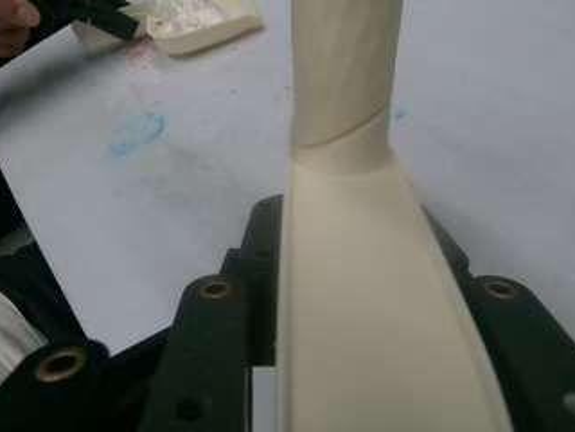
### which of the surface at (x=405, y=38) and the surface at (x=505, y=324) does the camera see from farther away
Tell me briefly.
The surface at (x=405, y=38) is further away.

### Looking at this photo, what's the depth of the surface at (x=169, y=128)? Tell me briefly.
Roughly 31.2 centimetres from the viewpoint.

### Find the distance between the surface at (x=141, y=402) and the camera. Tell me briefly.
Its depth is about 6.6 centimetres.

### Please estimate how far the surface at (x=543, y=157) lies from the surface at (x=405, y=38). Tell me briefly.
My estimate is 14.6 centimetres.

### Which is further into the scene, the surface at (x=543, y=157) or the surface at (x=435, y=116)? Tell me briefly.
I'd go with the surface at (x=435, y=116).

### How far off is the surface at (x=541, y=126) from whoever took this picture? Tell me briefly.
It's 21.2 centimetres away.

